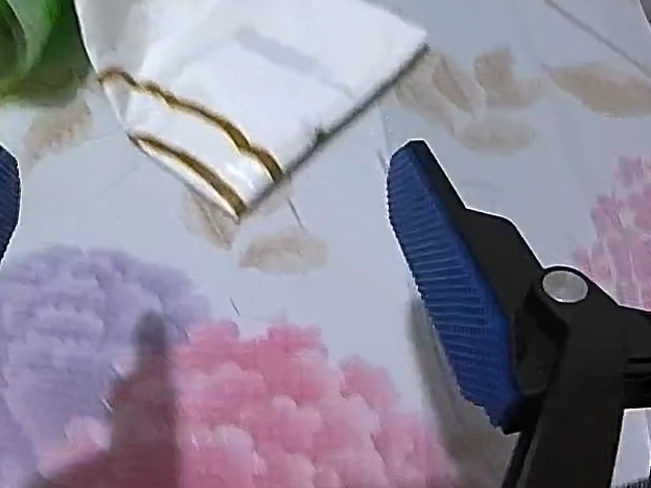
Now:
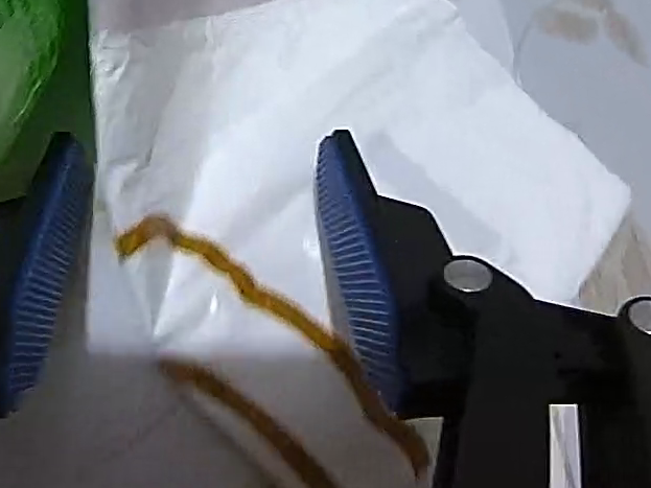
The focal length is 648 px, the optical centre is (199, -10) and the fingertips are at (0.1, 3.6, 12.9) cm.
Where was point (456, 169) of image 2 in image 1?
[296, 38]
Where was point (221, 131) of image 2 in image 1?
[156, 41]
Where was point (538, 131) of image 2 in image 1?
[355, 13]
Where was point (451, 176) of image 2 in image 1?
[293, 41]
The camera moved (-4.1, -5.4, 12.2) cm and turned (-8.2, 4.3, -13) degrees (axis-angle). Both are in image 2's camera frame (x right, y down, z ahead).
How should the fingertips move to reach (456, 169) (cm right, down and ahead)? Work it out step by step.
Same point in image 1: (296, 38)
Lens distortion: too large to triangulate
Depth ≈ 13.7 cm
Right of the camera ≈ 5.9 cm
Down from the camera ≈ 4.1 cm
Offset = (right, down, depth) - fingertips = (5.9, 4.1, 13.7) - (0.1, 3.6, 12.9) = (5.8, 0.5, 0.8) cm
Between the fingers? no
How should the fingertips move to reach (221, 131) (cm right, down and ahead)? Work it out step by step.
Same point in image 1: (156, 41)
Lens distortion: small
Without the rotation = (156, 41) rotated by (8.2, -4.3, 13) degrees = (107, -68)
Disparity in y = -68 - 131 = -199 px
Pixels from centre = -68 - (-10) = -58 px
Depth = (focal length × move down - pixels from centre × move ahead) / disparity = (648 × (-5.4) - (-58) × 12.2) / (-199) = (-3499.2 - (-707.6)) / (-199) = -2791.6 / (-199) = 14.0 cm
Right of the camera = (x - centre x) × depth / focal length = (221 - 199) × 14.0 / 648 = 0.5 cm
Down from the camera = (y - centre y) × depth / focal length = (131 - (-10)) × 14.0 / 648 = 3.0 cm
Offset = (right, down, depth) - fingertips = (0.5, 3.0, 14.0) - (0.1, 3.6, 12.9) = (0.4, -0.6, 1.1) cm
Between the fingers? maybe
